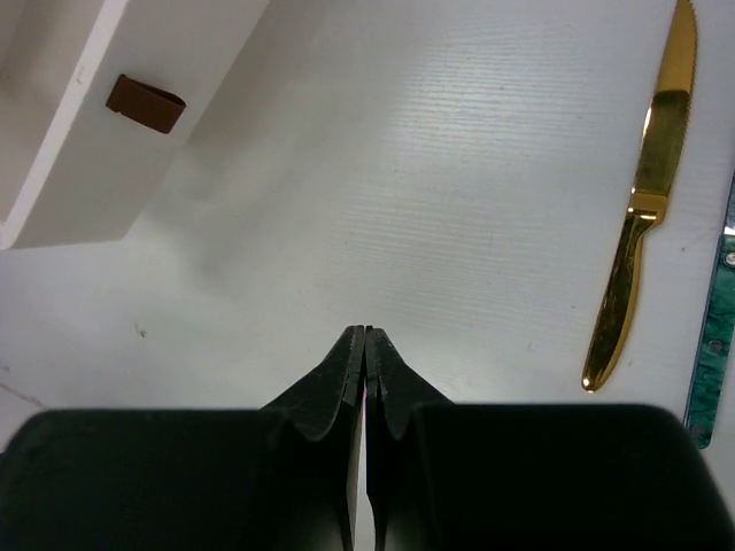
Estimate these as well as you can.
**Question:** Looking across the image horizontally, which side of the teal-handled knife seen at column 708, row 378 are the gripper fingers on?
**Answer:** left

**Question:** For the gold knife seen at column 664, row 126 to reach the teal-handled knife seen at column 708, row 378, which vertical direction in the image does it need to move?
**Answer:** down

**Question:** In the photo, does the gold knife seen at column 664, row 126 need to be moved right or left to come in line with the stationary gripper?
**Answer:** left

